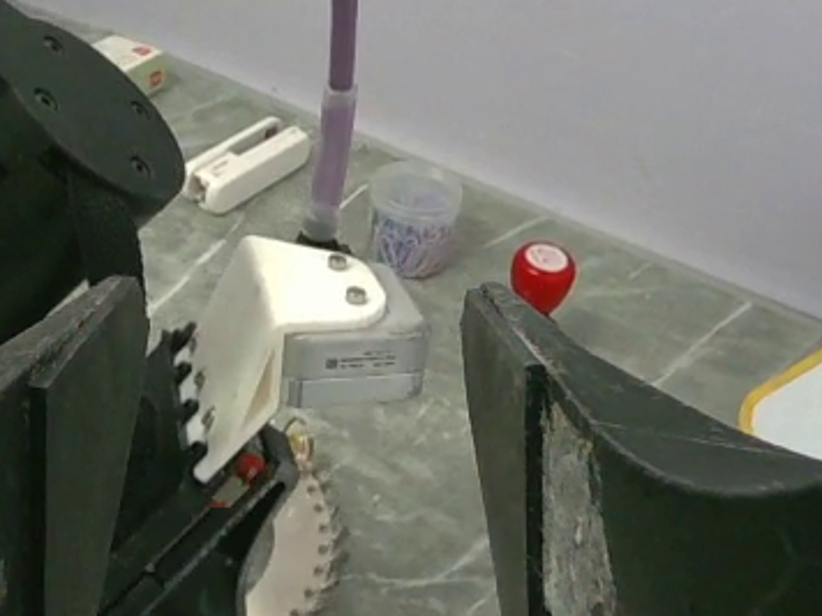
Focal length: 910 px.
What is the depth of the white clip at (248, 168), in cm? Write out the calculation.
True size: about 4.5 cm
Endpoints: (231, 138), (261, 189)
Size in the image = sqrt((261 - 231)^2 + (189 - 138)^2) = 59 px
Depth = focal length * true size / size in the image = 910 * 4.5 / 59 = 69.4 cm
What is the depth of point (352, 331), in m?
0.235
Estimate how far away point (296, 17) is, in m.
0.749
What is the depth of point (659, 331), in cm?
57.7
